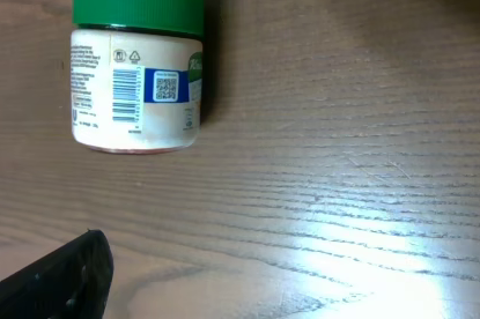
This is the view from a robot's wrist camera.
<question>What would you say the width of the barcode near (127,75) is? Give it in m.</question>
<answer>approx. 0.012 m</answer>
